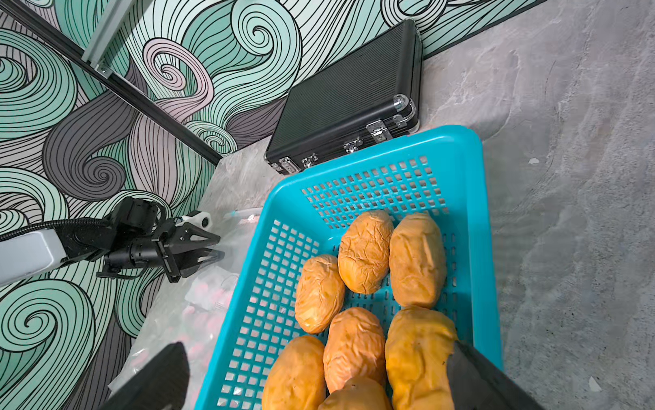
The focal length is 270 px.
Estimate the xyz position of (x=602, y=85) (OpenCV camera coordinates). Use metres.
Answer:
(0.296, -0.121, 0.303)

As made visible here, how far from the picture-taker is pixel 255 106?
0.731 m

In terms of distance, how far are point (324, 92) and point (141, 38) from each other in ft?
1.573

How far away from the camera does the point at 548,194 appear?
0.919 ft

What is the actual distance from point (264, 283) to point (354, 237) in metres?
0.126

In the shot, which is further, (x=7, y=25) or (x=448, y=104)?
(x=7, y=25)

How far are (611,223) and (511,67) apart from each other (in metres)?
0.239

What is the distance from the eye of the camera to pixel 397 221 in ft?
1.155

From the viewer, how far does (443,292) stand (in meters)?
0.286

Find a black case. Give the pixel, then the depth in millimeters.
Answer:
(346,102), 456 millimeters

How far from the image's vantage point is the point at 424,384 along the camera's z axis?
0.211 m

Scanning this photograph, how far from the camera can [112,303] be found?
675 millimetres

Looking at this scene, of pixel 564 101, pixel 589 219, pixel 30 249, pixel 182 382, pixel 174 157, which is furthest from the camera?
pixel 174 157

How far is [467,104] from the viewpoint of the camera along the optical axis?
394 mm

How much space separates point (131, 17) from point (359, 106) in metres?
0.572

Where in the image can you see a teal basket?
(387, 152)

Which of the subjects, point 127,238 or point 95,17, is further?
point 95,17

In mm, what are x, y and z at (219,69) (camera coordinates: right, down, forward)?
(-265, -309, 660)

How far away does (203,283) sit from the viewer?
55.7 cm
